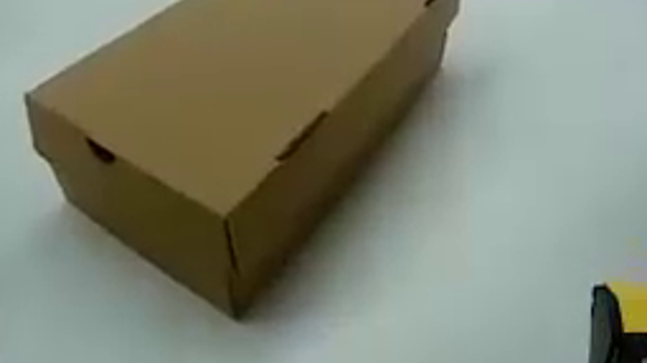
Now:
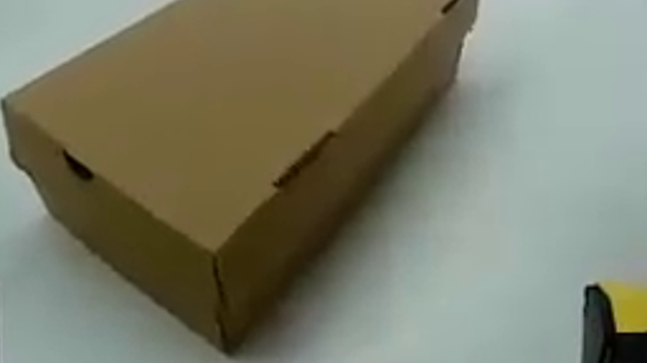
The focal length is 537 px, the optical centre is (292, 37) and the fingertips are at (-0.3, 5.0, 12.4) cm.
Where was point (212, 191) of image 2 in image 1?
[222, 165]
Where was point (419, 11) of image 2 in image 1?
[404, 5]
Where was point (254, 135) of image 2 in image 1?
[257, 117]
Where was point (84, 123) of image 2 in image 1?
[105, 112]
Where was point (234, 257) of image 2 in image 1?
[245, 221]
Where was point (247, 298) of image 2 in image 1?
[257, 260]
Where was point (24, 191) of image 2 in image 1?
[43, 181]
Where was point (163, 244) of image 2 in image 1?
[176, 220]
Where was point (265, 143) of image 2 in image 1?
[265, 120]
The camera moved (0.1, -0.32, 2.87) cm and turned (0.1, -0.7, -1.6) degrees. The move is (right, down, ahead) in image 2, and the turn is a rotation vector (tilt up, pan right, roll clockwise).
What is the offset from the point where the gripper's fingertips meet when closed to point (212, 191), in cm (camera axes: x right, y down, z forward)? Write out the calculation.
Same point in image 1: (222, 165)
Lens distortion: small
With the camera's turn undone = (222, 165) rotated by (-0.1, 0.7, 1.6) degrees = (225, 164)
Parallax in y = 164 - 191 = -27 px
Pixels from centre = 164 - 37 = 127 px
Depth = (focal length × move down - pixels from centre × move ahead) / parallax = (537 × (-0.32) - 127 × 2.87) / (-27) = (-171.84 - 364.49) / (-27) = -536.33 / (-27) = 19.9 cm
Right of the camera ≈ -3.1 cm
Down from the camera ≈ 5.9 cm
Offset = (right, down, depth) - fingertips = (-3.1, 5.9, 19.9) - (-0.3, 5.0, 12.4) = (-2.8, 0.9, 7.5) cm
If I closed now, would that point be between the fingertips? no
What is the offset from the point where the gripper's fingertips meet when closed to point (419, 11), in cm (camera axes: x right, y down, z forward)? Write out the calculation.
Same point in image 1: (404, 5)
Lens distortion: small
With the camera's turn undone = (404, 5) rotated by (-0.1, 0.7, 1.6) degrees = (412, 9)
Parallax in x = 412 - 419 = -7 px, too small to triangulate
Depth ≈ 33.0 cm
Right of the camera ≈ 8.0 cm
Down from the camera ≈ -1.7 cm
Offset = (right, down, depth) - fingertips = (8.0, -1.7, 33.0) - (-0.3, 5.0, 12.4) = (8.3, -6.7, 20.6) cm
If I closed now, would that point be between the fingertips? no
